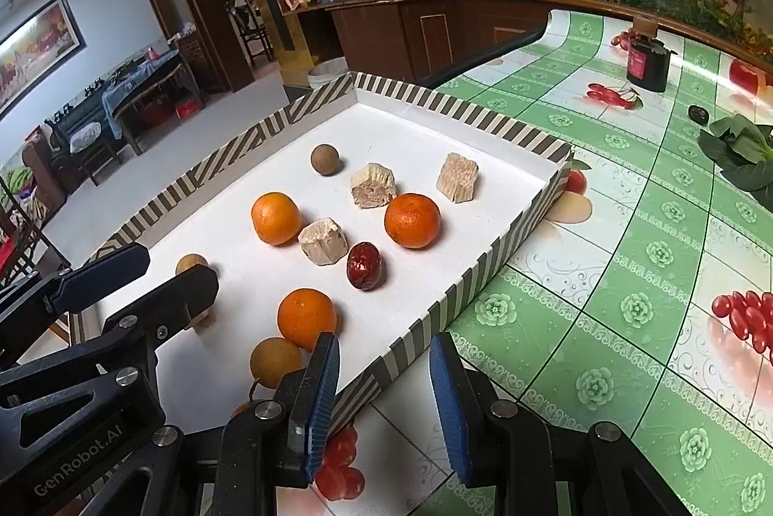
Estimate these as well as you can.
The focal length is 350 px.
How wide is the red jujube, for grasping purposes? [millimetres] Answer: 19 millimetres.
Need depth of the green fruit-print tablecloth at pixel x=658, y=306 from the camera. [millimetres] Answer: 147 millimetres.
